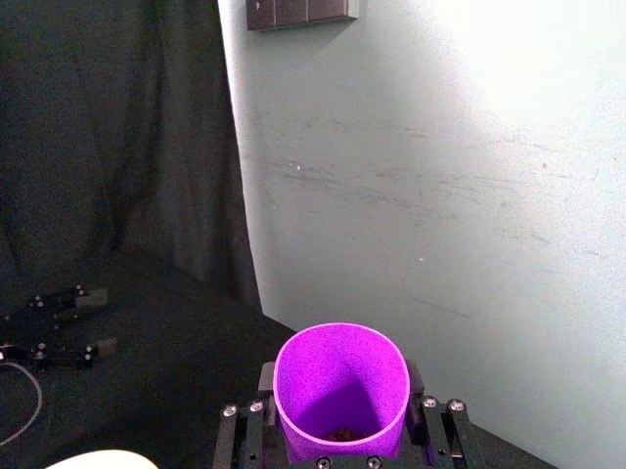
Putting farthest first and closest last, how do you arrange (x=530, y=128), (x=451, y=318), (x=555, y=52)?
(x=451, y=318)
(x=530, y=128)
(x=555, y=52)

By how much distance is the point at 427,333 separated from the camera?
0.794 meters

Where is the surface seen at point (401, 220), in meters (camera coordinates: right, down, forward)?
(0.175, -0.029, 0.758)

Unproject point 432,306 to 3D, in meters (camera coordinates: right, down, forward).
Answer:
(0.240, 0.143, 0.768)

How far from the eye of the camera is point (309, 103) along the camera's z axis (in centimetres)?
82.6

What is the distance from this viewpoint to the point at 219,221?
38.01 inches

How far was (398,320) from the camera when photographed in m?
0.834

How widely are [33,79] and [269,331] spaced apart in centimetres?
63.1

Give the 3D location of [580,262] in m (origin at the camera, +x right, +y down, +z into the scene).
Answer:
(0.406, 0.041, 0.579)

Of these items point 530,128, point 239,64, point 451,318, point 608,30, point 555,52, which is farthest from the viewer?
point 239,64

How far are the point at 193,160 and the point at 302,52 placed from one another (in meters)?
0.364

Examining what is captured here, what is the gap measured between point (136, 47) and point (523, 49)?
0.730 meters

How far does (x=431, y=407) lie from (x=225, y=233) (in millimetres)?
866

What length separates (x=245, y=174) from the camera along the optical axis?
1.025 metres

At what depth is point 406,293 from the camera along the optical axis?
2.628 feet

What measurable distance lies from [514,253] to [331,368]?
575mm

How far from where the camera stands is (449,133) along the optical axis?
65.2 centimetres

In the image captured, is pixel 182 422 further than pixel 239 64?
No

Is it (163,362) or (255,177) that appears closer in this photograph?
(163,362)

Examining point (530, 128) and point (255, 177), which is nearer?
point (530, 128)

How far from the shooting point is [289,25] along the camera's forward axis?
778mm

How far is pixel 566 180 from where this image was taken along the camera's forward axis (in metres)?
0.560

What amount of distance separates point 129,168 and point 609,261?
923 millimetres
